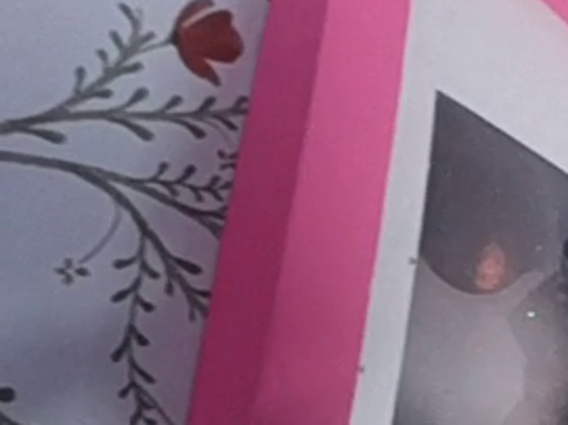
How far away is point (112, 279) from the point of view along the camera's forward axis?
113 millimetres

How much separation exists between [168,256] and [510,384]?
9.4cm

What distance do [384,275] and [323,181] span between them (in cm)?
3.0

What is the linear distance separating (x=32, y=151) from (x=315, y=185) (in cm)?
4.6

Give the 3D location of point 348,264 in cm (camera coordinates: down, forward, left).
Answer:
(0.9, 12.0, -1.1)

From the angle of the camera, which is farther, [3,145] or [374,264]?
[374,264]

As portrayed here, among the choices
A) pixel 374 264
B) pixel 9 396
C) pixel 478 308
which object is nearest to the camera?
pixel 9 396

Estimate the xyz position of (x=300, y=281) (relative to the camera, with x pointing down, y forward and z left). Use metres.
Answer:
(0.011, 0.114, -0.003)

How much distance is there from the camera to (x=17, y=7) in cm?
10.6

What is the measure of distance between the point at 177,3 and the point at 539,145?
105mm

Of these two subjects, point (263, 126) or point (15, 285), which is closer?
point (15, 285)

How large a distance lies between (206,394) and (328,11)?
69 mm

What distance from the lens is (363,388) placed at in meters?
0.134

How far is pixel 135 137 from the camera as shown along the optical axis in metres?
0.118

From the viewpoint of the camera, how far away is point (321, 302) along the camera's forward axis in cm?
11.6

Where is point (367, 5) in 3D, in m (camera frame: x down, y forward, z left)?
(-0.039, 0.129, -0.016)

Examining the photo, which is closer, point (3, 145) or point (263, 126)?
point (3, 145)

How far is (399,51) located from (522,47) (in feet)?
0.210

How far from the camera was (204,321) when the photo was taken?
12.3cm

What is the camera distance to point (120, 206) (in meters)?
0.115

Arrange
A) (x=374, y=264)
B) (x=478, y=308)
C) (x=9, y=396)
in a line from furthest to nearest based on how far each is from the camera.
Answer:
(x=478, y=308) → (x=374, y=264) → (x=9, y=396)

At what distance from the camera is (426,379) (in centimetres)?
14.5

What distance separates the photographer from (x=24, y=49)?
106mm
